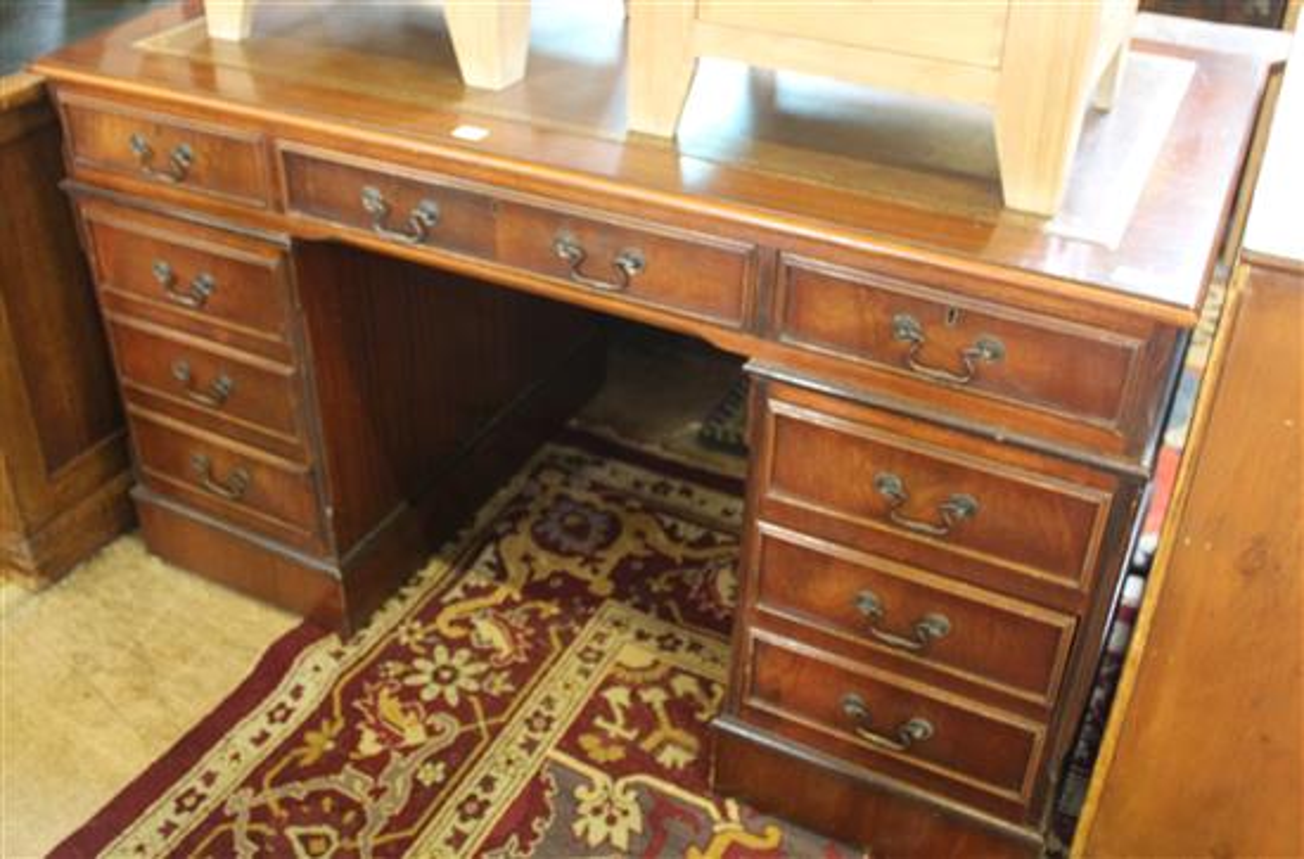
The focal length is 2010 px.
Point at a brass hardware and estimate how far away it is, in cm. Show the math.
Position in the image: (968, 354)
Edge pixels: (892, 335), (1004, 357)
Size in pixels = √((1004 - 892)² + (357 - 335)²) = 114 px
Actual size ≈ 10.2 cm
Distance = focal length · actual size / size in pixels = 2010 · 10.2 / 114 = 179.8 cm
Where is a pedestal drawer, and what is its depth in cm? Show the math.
Position in the image: (911, 615)
Edge pixels: (757, 563), (1063, 667)
Size in pixels = √((1063 - 757)² + (667 - 563)²) = 323 px
Actual size ≈ 31.7 cm
Distance = focal length · actual size / size in pixels = 2010 · 31.7 / 323 = 197.3 cm
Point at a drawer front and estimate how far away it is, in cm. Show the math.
Position in the image: (959, 342)
Edge pixels: (778, 300), (1139, 380)
Size in pixels = √((1139 - 778)² + (380 - 300)²) = 370 px
Actual size ≈ 33.2 cm
Distance = focal length · actual size / size in pixels = 2010 · 33.2 / 370 = 180.4 cm
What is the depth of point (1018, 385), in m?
1.800
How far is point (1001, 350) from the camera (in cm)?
179.1
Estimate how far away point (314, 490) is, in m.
2.332
